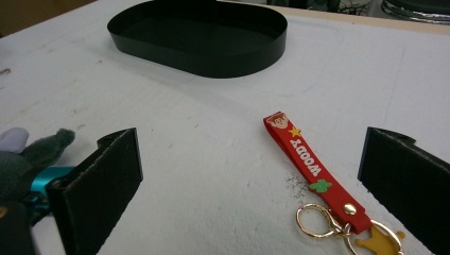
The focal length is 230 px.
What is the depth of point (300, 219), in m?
0.151
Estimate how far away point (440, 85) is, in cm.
22.5
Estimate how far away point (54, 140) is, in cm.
19.0
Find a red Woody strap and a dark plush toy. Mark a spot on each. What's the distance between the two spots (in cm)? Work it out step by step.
Red Woody strap: pixel (347, 209), depth ~ 14.4 cm
Dark plush toy: pixel (20, 158), depth ~ 16.8 cm
Gap across the image ~ 22.8 cm
Depth gap = 16.8 - 14.4 = 2.4 cm
Straight-line distance = sqrt(gap across the image**2 + depth gap**2) = sqrt(22.8**2 + 2.4**2) = 22.9 cm
